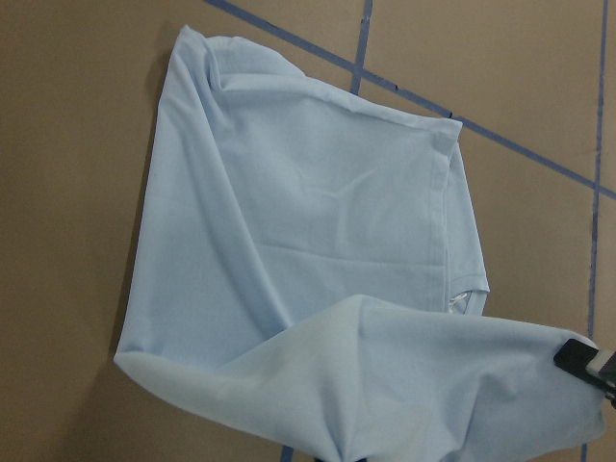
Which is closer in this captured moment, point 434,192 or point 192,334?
point 192,334

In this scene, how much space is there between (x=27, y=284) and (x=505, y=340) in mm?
345

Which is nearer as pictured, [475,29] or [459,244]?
[459,244]

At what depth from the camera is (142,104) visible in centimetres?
35.7

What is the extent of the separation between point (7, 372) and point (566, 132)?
2.183 ft

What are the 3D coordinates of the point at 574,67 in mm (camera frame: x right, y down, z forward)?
(371, -232, 622)

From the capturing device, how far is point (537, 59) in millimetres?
589

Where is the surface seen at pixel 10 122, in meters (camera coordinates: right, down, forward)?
(-0.211, -0.079, 0.315)

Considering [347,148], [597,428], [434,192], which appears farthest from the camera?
[434,192]

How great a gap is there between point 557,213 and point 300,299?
0.38m

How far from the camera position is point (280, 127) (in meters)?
0.41

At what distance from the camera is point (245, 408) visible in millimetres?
284

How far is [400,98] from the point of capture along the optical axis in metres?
0.48

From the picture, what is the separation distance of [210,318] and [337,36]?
0.987 ft

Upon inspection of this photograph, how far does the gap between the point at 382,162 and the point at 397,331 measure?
0.19 meters

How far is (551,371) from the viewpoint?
1.111ft

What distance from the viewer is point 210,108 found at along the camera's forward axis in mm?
379

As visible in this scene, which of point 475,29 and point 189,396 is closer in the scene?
point 189,396

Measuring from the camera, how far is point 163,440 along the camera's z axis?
0.34 meters

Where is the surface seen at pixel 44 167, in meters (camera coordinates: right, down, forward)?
(-0.190, -0.047, 0.322)

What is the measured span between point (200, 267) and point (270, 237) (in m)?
0.07

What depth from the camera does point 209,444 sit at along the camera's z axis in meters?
0.35

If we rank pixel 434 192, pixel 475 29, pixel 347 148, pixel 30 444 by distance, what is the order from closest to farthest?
pixel 30 444 → pixel 347 148 → pixel 434 192 → pixel 475 29
